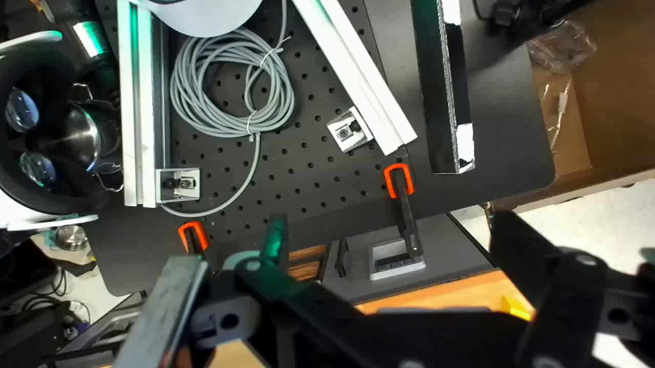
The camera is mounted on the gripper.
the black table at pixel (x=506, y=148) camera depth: 0.456m.
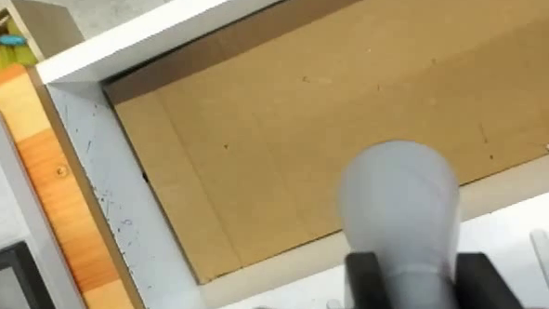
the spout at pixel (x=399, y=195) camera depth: 0.176m.
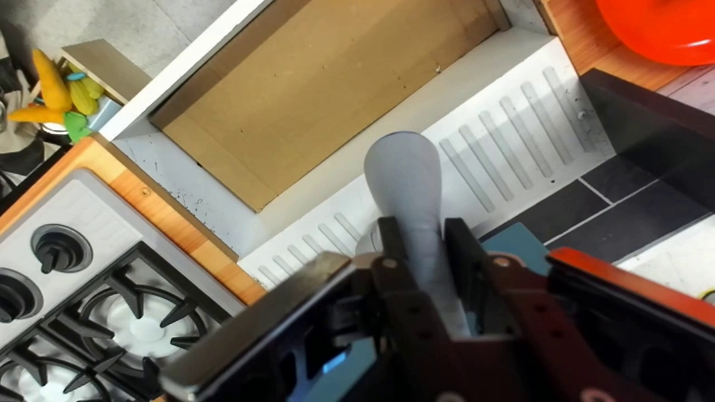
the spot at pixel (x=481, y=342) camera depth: 0.092m.
